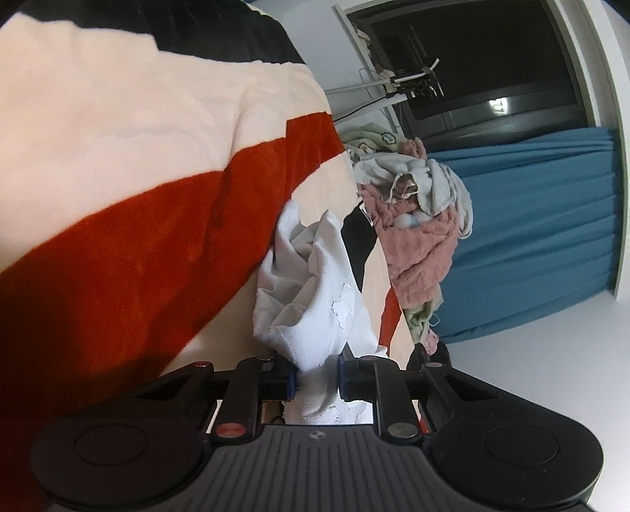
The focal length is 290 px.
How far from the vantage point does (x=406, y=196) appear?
1145 mm

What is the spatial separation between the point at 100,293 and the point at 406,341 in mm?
719

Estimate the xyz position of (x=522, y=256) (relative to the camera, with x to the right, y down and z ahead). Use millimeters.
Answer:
(1396, -130, 1657)

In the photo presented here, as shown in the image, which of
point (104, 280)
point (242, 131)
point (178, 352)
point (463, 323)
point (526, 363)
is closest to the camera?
point (104, 280)

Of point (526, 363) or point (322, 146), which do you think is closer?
point (322, 146)

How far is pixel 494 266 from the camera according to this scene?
1.74 metres

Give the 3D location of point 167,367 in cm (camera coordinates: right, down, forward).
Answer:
(-7.2, 4.4, 12.3)

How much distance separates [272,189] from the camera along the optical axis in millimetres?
251

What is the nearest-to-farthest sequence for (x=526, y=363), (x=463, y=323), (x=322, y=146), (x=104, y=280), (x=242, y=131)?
(x=104, y=280) → (x=242, y=131) → (x=322, y=146) → (x=526, y=363) → (x=463, y=323)

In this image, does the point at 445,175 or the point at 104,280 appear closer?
the point at 104,280

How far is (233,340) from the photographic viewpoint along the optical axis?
0.17 meters

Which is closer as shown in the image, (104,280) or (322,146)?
(104,280)

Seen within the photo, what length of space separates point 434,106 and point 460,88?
0.22 metres

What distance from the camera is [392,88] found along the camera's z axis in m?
1.16

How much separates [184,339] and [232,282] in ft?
0.17

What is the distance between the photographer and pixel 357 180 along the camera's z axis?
119.0cm

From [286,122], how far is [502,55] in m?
1.85

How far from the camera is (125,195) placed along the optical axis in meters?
0.12

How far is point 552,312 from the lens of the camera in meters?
1.79

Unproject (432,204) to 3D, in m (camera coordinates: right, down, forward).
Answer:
(0.490, -0.304, 1.168)

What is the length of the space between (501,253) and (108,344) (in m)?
2.05

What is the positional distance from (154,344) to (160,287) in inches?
1.11

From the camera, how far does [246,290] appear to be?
0.19 m
